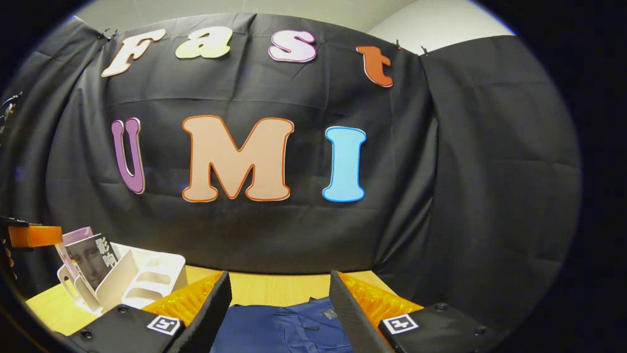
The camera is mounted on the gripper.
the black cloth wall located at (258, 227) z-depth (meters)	0.64
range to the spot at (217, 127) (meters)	0.57
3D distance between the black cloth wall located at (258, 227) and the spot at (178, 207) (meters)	0.29
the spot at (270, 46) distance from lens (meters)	0.60
